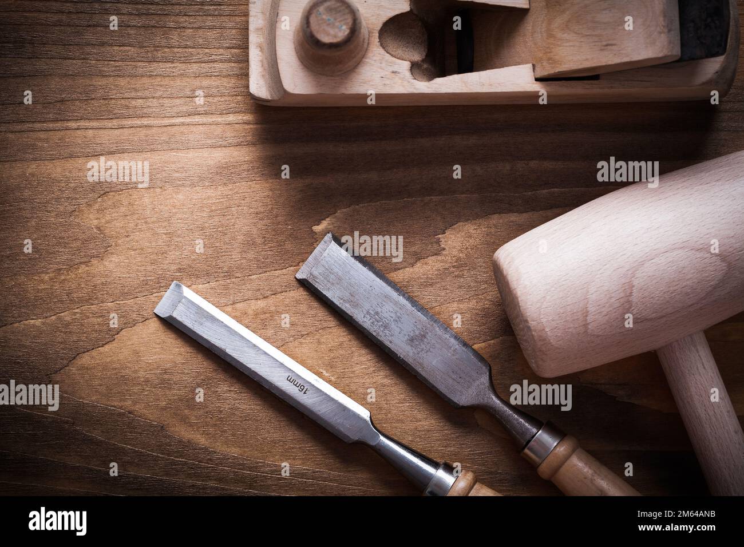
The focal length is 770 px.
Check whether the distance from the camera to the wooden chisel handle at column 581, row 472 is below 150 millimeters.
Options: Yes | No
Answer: No
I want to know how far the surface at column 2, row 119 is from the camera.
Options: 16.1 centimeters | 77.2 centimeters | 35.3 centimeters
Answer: 35.3 centimeters
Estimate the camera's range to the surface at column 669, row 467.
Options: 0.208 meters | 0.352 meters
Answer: 0.352 meters
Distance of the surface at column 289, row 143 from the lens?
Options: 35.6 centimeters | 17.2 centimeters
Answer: 35.6 centimeters
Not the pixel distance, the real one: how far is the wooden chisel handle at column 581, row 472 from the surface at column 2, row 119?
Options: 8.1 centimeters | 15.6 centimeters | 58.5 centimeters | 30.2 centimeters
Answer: 30.2 centimeters
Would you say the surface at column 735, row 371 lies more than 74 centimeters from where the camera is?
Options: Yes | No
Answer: No
